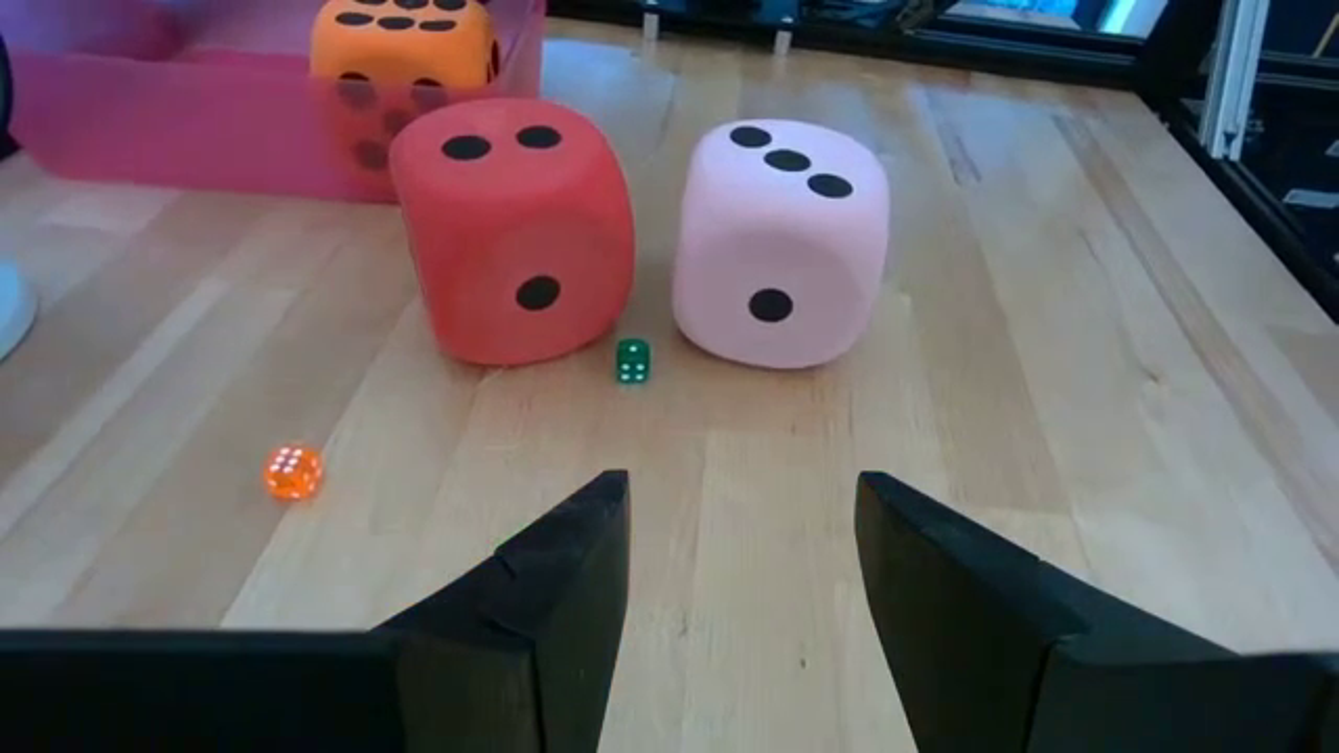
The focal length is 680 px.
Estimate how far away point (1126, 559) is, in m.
0.255
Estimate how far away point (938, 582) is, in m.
0.079
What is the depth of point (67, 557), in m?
0.212
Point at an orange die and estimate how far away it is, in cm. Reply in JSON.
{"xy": [296, 469], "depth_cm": 23.4}
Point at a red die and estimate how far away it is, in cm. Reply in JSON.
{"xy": [505, 164], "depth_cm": 24.6}
